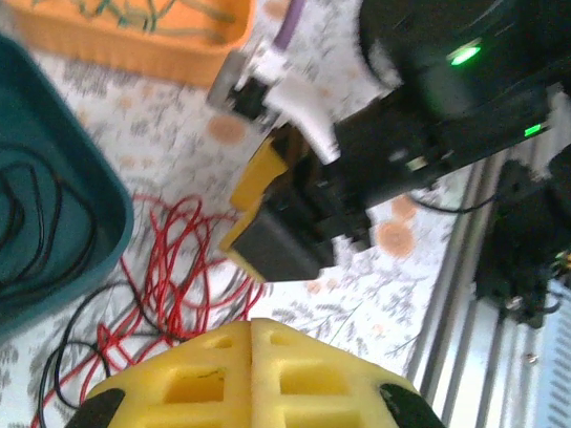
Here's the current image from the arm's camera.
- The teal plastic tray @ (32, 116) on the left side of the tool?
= Yep
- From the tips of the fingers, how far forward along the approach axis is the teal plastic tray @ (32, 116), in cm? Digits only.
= 29.2
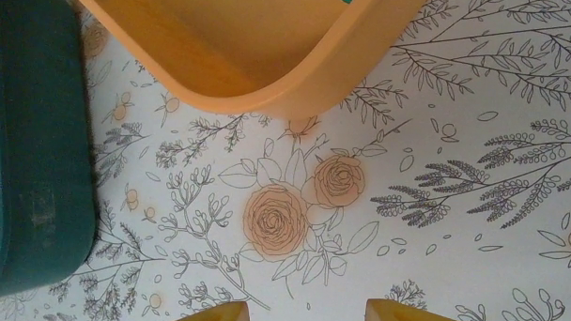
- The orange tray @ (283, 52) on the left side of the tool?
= Yep
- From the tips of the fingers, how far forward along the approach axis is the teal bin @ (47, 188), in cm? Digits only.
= 13.8
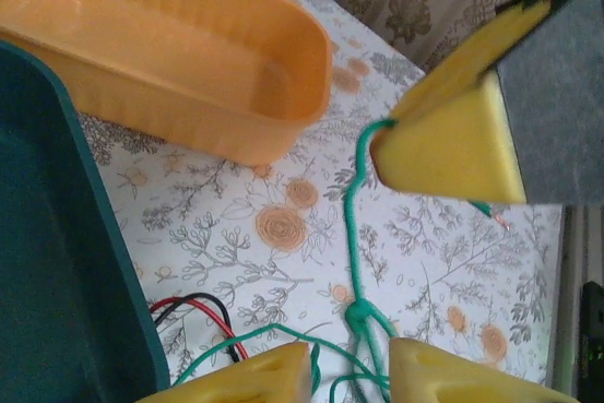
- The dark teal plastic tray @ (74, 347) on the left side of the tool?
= Yep
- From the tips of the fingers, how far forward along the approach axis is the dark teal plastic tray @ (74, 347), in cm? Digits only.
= 9.1
